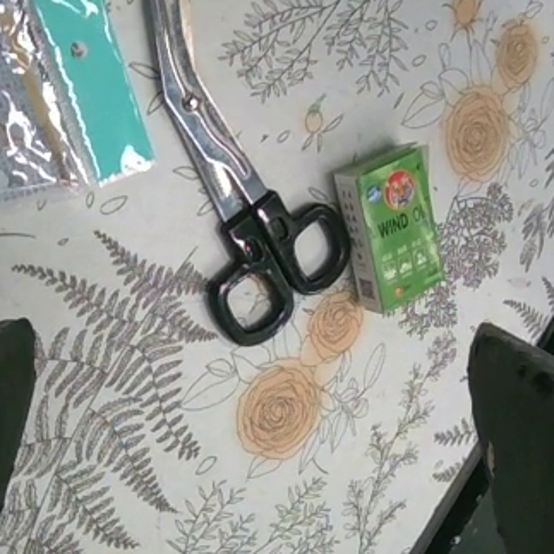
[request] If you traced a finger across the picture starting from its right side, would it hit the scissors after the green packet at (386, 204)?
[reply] yes
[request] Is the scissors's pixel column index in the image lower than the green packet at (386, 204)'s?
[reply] yes
